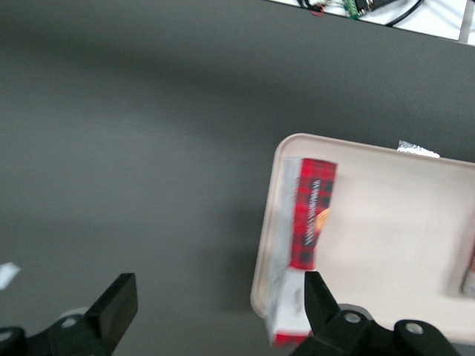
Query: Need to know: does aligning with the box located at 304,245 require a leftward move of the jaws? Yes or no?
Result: no
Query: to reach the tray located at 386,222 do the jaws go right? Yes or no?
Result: yes
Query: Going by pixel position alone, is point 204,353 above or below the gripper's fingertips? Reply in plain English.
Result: In the image, point 204,353 is below the gripper's fingertips.
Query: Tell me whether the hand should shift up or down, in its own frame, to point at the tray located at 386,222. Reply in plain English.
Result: Move down.
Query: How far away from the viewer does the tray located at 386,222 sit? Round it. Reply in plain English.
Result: Roughly 43 cm from the viewpoint.
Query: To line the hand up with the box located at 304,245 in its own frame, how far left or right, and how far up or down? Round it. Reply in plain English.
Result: Move 8 cm right and 4 cm down.
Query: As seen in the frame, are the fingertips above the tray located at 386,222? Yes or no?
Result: No.
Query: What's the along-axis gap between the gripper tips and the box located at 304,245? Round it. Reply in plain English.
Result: Around 14 cm forward.
